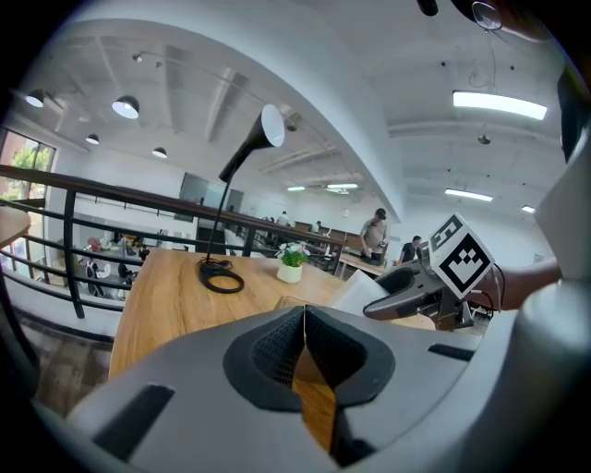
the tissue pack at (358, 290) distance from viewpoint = 21cm
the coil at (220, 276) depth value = 48cm
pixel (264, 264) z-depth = 79cm
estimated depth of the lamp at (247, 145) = 42cm
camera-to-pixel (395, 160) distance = 277cm
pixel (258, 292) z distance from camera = 47cm
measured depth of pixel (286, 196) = 582cm
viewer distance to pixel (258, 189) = 586cm
